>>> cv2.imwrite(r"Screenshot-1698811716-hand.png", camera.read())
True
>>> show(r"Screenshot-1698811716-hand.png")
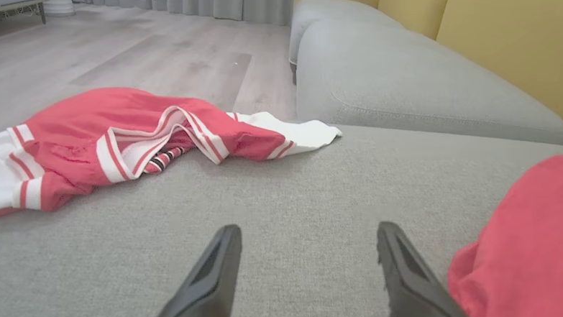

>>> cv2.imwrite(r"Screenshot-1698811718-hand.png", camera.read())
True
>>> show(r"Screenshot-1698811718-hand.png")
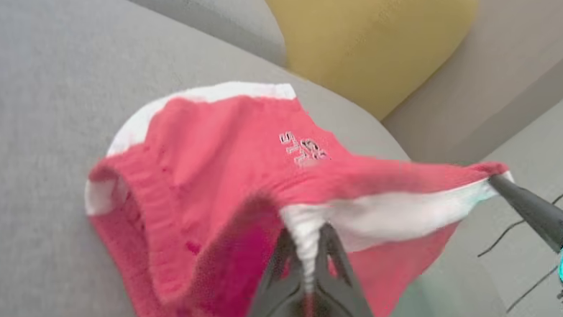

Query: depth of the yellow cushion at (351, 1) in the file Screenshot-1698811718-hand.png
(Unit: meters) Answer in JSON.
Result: {"answer_m": 0.743}
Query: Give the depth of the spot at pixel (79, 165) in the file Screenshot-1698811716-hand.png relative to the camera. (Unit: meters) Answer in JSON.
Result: {"answer_m": 0.296}
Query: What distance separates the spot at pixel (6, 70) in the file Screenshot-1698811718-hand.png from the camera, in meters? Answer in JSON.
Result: {"answer_m": 0.211}
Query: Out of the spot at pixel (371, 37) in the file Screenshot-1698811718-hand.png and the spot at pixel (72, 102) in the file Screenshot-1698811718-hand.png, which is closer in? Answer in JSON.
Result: {"answer": "spot at pixel (72, 102) in the file Screenshot-1698811718-hand.png"}
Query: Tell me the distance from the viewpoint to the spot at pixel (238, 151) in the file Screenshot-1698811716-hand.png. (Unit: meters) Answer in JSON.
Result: {"answer_m": 0.348}
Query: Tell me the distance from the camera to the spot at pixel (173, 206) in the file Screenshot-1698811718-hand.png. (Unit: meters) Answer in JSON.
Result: {"answer_m": 0.172}
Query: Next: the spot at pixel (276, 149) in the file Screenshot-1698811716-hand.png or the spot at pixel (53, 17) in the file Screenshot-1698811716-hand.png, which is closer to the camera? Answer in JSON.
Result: {"answer": "spot at pixel (276, 149) in the file Screenshot-1698811716-hand.png"}
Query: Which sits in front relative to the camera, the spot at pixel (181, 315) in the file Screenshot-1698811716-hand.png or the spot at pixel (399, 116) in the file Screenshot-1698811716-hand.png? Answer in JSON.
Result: {"answer": "spot at pixel (181, 315) in the file Screenshot-1698811716-hand.png"}
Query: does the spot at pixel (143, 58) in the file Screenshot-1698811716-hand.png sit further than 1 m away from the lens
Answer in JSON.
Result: {"answer": true}
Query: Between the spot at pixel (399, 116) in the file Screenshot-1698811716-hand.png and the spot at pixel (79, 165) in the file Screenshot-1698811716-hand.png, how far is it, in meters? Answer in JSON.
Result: {"answer_m": 0.569}
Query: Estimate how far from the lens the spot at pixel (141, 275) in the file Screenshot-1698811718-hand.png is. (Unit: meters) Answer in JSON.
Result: {"answer_m": 0.167}
